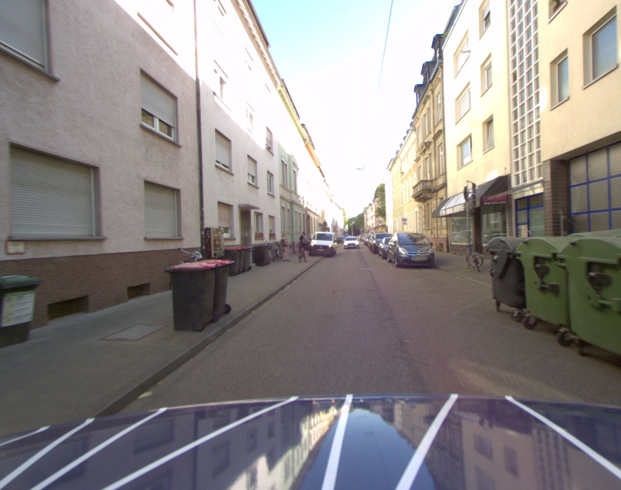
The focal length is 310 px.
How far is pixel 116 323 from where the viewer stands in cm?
637

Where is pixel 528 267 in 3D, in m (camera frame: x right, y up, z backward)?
(3.21, -0.33, -4.15)

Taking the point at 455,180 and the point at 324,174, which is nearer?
the point at 455,180

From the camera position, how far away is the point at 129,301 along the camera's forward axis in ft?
26.3

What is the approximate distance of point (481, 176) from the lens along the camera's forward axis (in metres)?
14.3

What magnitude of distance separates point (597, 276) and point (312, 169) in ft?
128

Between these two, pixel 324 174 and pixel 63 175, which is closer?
pixel 63 175

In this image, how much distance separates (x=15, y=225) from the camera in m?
5.47

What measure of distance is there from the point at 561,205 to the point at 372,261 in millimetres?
10624

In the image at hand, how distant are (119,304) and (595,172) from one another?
12723mm

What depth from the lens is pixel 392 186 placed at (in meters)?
49.8

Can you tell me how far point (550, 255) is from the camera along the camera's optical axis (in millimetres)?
3679

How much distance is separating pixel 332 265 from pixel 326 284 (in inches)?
276

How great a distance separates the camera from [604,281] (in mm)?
2769

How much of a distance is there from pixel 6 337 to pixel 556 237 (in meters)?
12.7

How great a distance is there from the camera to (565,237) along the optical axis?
8.82 metres

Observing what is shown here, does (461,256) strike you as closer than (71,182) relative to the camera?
No

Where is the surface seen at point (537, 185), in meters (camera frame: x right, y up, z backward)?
(7.52, 1.95, -9.30)

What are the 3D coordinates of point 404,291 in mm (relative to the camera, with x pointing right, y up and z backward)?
(2714, -1321, -8487)

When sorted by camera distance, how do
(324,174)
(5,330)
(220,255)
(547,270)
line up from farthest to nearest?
(324,174) > (220,255) > (5,330) > (547,270)

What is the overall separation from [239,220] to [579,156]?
41.7 ft

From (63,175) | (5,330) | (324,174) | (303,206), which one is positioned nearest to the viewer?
(5,330)

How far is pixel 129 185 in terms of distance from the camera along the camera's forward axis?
303 inches
